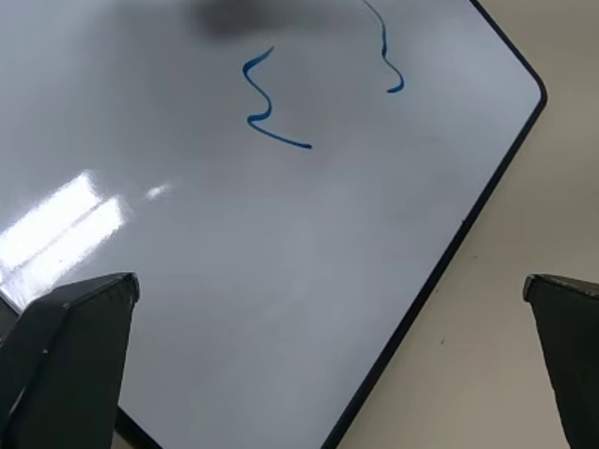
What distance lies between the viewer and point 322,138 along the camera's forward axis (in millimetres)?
229

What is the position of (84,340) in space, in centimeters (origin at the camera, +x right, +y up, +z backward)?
(-2.8, -1.5, -7.5)

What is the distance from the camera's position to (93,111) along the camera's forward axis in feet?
0.576

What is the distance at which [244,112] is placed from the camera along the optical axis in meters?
0.210

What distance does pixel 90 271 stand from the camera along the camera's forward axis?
0.161 metres

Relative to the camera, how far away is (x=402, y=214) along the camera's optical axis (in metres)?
0.240

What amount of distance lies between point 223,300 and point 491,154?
0.162m

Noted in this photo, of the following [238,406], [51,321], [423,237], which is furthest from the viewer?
[423,237]

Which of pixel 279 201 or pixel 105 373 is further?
pixel 279 201

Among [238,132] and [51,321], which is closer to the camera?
[51,321]

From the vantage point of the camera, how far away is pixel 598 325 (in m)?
0.082

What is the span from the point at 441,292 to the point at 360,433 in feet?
0.224

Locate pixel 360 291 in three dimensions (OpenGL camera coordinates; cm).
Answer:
(2.2, -2.4, -21.5)

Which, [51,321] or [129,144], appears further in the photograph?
[129,144]

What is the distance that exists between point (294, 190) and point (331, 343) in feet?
0.184

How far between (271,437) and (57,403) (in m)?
0.119

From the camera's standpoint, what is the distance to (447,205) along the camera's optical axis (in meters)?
0.256

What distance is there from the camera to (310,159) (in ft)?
0.731

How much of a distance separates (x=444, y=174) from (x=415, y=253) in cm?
4.5

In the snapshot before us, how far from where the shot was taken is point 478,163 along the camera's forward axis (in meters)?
0.276

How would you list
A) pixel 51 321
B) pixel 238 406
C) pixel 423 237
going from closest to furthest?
pixel 51 321 < pixel 238 406 < pixel 423 237

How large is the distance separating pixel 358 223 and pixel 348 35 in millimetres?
84

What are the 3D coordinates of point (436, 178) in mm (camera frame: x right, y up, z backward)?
(59, 20, -258)
